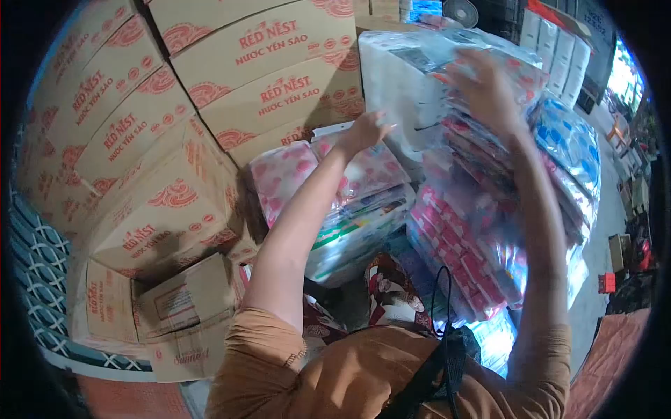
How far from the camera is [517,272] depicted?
0.300 meters

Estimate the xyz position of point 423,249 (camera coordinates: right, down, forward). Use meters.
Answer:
(0.270, 0.132, 0.637)

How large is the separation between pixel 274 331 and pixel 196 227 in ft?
1.657

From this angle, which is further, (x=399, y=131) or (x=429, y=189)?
(x=399, y=131)

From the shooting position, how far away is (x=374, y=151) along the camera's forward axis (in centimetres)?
64.7

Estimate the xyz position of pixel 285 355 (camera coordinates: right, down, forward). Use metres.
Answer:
(-0.050, 0.140, 0.164)

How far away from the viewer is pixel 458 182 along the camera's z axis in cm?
42.3

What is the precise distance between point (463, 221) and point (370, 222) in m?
0.307

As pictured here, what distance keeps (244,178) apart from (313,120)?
1.287ft

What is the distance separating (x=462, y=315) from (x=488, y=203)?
356 millimetres

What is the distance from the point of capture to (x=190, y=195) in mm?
437

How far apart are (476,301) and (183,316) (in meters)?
0.872

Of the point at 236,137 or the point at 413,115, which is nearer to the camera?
the point at 413,115

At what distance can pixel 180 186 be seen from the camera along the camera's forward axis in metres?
0.407

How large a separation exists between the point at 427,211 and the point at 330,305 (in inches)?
26.90

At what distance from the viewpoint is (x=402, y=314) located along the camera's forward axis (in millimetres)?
495

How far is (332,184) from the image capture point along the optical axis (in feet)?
1.081

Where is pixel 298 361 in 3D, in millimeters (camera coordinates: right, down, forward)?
(-40, 153, 171)

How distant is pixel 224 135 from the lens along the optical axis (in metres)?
0.654

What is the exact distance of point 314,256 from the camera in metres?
0.694

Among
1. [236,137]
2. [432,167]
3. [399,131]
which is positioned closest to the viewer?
[432,167]

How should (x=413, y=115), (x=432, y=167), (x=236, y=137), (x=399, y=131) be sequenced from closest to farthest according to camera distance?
(x=432, y=167) < (x=413, y=115) < (x=399, y=131) < (x=236, y=137)
